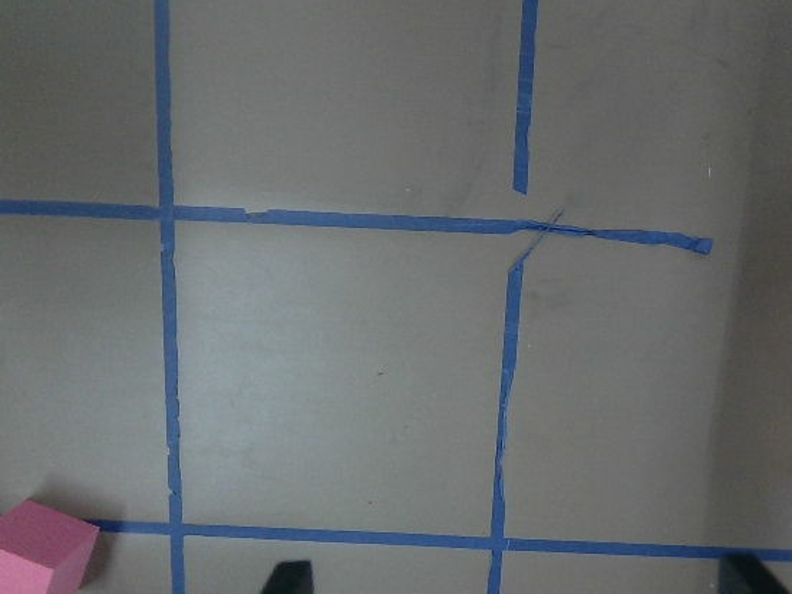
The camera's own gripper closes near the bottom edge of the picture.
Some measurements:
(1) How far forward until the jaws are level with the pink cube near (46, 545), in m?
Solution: 0.29 m.
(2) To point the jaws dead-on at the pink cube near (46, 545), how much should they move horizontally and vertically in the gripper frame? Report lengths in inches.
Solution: Left by 12 in; down by 5 in.
